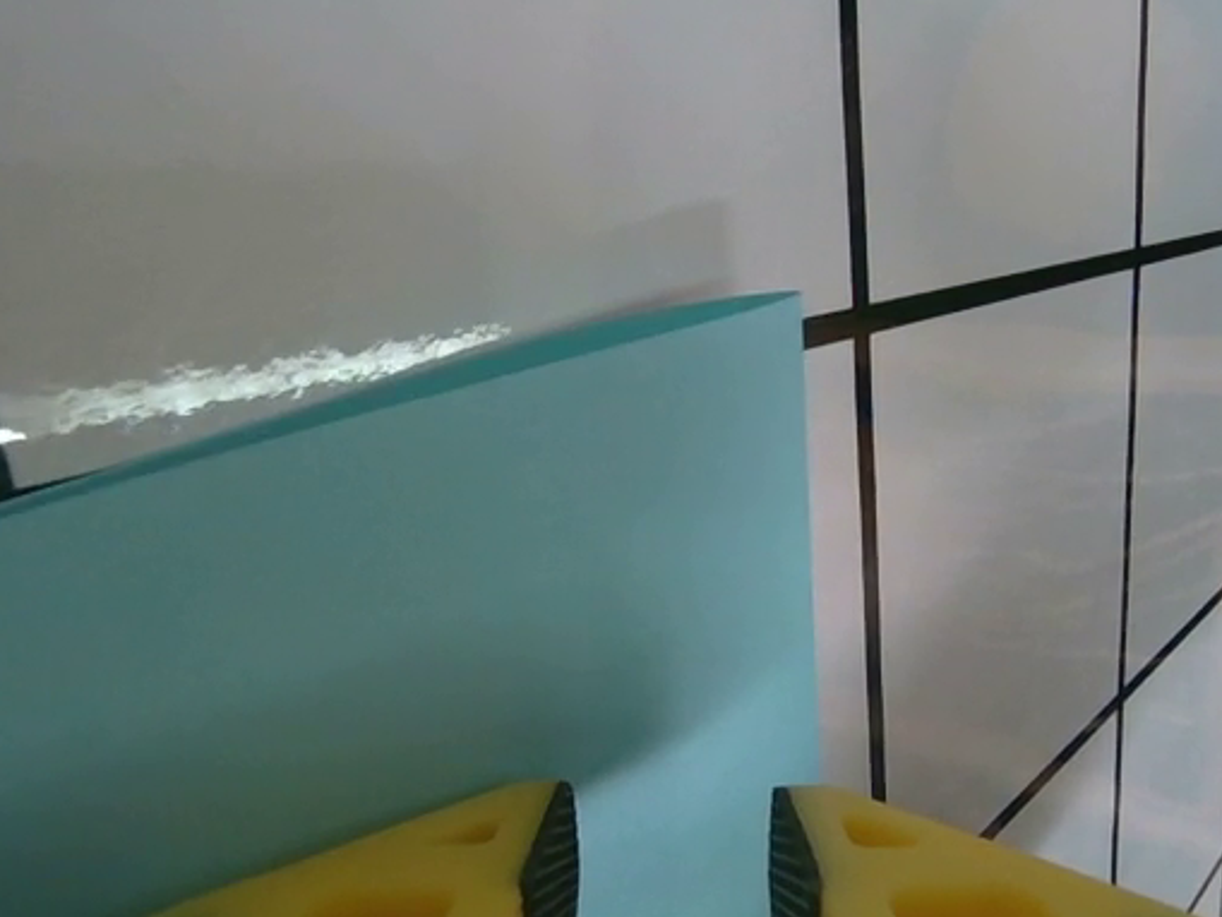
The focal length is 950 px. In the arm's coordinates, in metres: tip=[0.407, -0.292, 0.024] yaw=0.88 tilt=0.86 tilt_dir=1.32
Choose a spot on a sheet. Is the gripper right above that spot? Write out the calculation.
Sheet: pixel (378, 620)
Where the gripper would land: (620, 801)
Offset right in the image ~ -0.027 m
Offset up in the image ~ 0.025 m
Image right, in the arm's axes = (cos(yaw), sin(yaw)) = (cos(0.88), sin(0.88)) = (0.637, 0.771)
Image up, in the arm's axes = (-sin(yaw), cos(yaw)) = (-0.771, 0.637)
Move = offset right * image right + offset up * image up = -0.027 * (0.637, 0.771) + 0.025 * (-0.771, 0.637) = (-0.036, -0.005) m
New position = tip + move = (0.407, -0.292) + (-0.036, -0.005) = (0.371, -0.297) m
Distance to move = sqrt((-0.036)**2 + (-0.005)**2) = 0.036 m
Lined up (within 0.02 m)? 0.036 >= 0.02, so no
